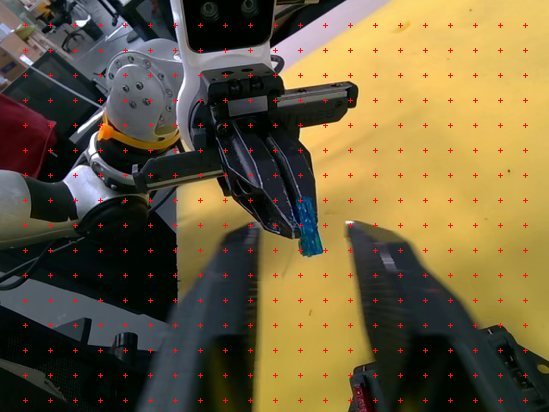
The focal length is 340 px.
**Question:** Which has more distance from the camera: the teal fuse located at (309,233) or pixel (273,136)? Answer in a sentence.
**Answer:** Pixel (273,136) is more distant.

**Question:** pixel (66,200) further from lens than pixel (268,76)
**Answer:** yes

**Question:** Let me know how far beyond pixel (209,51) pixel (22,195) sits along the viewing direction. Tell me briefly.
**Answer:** 0.103 m behind.

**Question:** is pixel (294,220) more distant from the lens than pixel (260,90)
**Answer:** no

